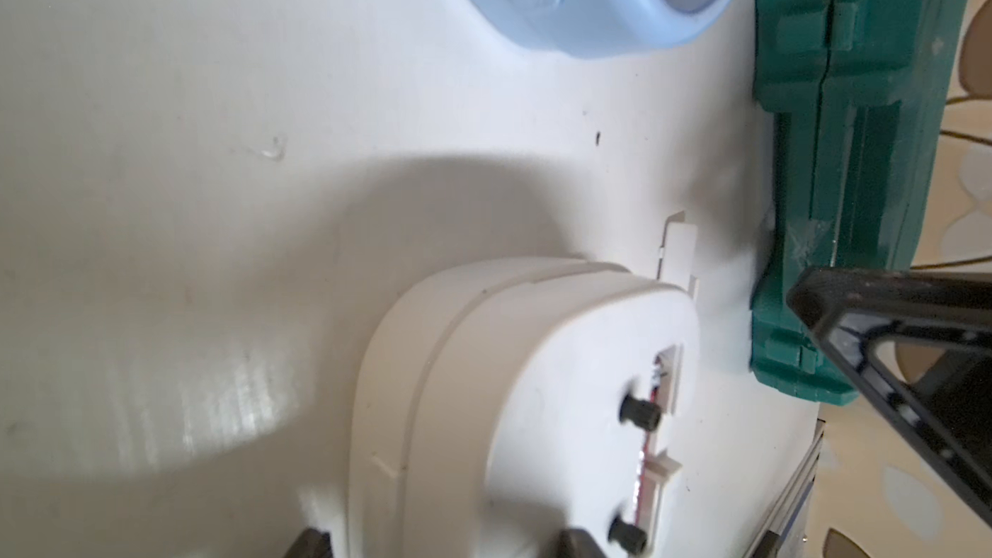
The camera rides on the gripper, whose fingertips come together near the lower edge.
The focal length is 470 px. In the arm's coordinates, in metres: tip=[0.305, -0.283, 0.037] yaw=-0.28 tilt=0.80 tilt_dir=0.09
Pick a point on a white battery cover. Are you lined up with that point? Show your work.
White battery cover: at (680, 252)
Where the gripper would land if it went straight down: (444, 554)
Error right in the picture: about 0.147 m
Error up in the picture: about 0.041 m
Picture right, in the arm's axes = (cos(yaw), sin(yaw)) = (cos(-0.28), sin(-0.28)) = (0.961, -0.276)
Picture up, in the arm's axes = (-sin(yaw), cos(yaw)) = (0.276, 0.961)
Move = error right * picture right + error up * picture up = 0.147 * (0.961, -0.276) + 0.041 * (0.276, 0.961) = (0.153, -0.001) m
New position = tip + move = (0.305, -0.283) + (0.153, -0.001) = (0.458, -0.284) m
Length of the move = sqrt(0.153^2 + (-0.001)^2) = 0.153 m
Lined up (within 0.02 m)? 0.153 >= 0.02, so no
